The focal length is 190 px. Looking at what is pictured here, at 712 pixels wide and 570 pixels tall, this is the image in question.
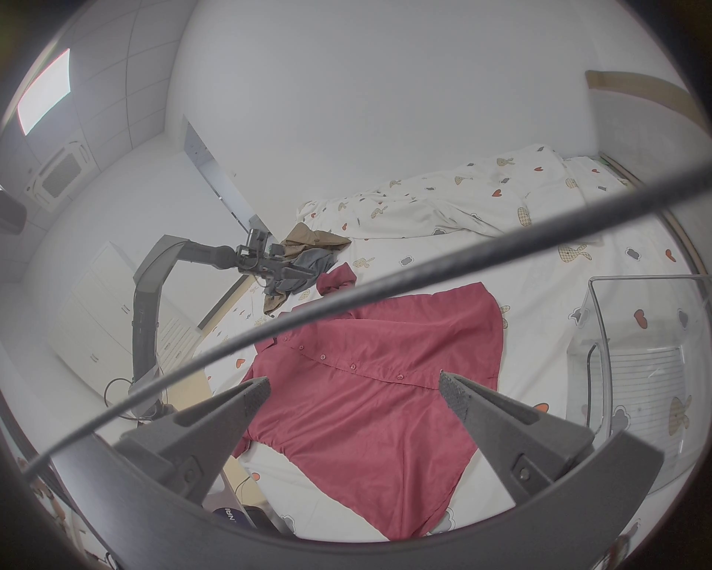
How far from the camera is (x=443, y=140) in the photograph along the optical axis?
0.771 meters

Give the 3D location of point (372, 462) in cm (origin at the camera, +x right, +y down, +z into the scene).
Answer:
(2.7, 27.4, 23.2)

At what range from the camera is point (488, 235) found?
0.452 metres

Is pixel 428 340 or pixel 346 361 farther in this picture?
pixel 346 361

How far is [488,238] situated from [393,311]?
0.335 meters

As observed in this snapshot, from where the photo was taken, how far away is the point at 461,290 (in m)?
0.390

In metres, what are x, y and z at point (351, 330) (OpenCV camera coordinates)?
(-0.009, 0.102, 0.426)

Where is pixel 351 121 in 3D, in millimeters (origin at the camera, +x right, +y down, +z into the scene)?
(-23, -964, 925)

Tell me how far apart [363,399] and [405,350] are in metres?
0.121

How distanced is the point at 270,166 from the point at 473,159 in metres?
1.638

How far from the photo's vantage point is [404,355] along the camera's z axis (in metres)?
0.345

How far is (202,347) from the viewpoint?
0.933 meters

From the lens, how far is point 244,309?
98.5 cm

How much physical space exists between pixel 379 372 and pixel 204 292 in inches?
125.29

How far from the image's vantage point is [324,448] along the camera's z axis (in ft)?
0.918

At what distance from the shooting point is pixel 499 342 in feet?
0.873

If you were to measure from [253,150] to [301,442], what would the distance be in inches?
84.94

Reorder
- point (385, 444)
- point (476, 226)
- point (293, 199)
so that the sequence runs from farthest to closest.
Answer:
point (293, 199)
point (476, 226)
point (385, 444)

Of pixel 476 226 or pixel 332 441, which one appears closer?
pixel 332 441

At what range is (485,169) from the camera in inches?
25.37

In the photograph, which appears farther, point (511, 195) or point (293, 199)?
point (293, 199)

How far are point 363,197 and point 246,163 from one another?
5.082 ft

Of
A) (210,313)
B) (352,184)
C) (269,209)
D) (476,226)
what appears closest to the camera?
(476,226)
